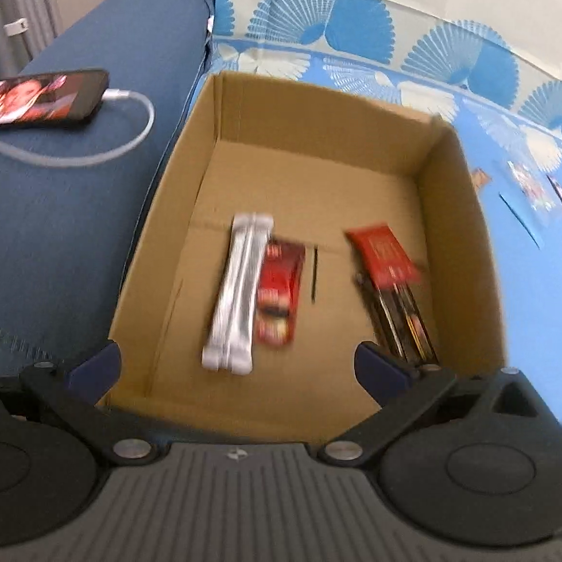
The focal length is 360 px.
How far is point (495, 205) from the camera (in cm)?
44.9
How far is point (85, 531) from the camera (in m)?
0.04
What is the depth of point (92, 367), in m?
0.11
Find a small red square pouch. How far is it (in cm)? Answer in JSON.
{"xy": [383, 255], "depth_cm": 34.7}
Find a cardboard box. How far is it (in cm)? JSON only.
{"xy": [458, 243], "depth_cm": 31.0}
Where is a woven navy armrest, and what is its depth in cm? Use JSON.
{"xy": [22, 233], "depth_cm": 22.0}
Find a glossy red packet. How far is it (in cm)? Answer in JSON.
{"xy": [281, 291], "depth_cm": 33.1}
